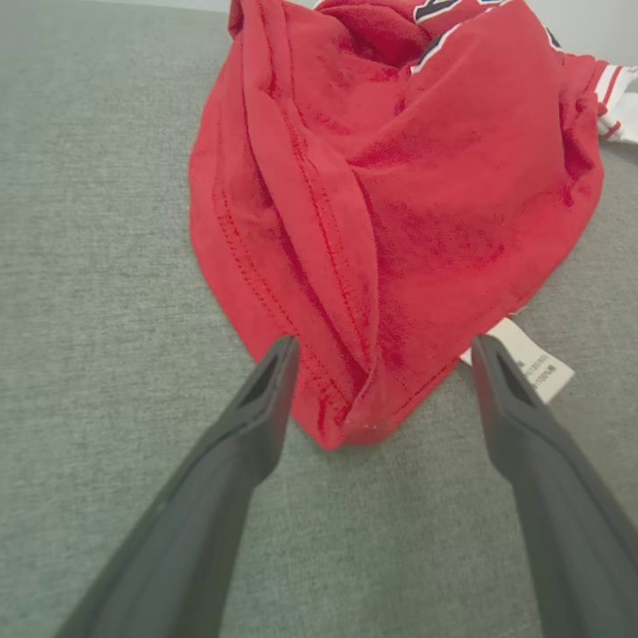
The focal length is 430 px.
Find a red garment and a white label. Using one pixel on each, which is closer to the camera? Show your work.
Red garment: at (397, 174), depth ≈ 16.8 cm
White label: at (546, 370), depth ≈ 14.3 cm
Compare the depths: 14.3 < 16.8
Closer to the camera: white label
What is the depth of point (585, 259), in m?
0.20
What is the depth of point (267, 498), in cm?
11.5
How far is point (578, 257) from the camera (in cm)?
19.5
